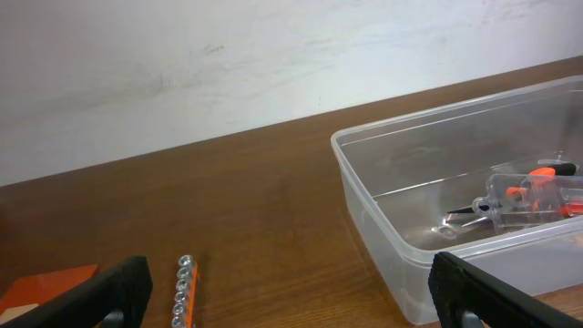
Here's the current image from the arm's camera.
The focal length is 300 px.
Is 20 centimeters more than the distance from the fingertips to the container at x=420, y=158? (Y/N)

N.

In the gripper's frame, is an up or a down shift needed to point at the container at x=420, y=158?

Down.

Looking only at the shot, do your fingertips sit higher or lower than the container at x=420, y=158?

Lower.

